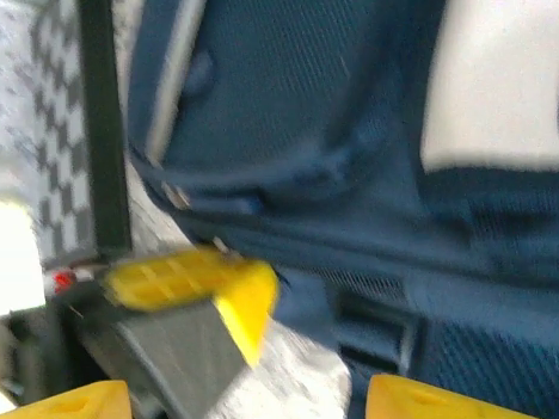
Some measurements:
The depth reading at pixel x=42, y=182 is 23.7 inches.
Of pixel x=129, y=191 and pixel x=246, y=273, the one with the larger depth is pixel x=129, y=191.
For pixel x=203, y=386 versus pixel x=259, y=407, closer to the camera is pixel x=203, y=386.
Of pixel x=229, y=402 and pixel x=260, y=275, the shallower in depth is pixel x=260, y=275.
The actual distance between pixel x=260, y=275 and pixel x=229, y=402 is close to 9.2 inches.
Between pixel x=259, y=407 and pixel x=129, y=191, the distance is 11.0 inches.
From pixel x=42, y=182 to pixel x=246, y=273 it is 20.5 inches.
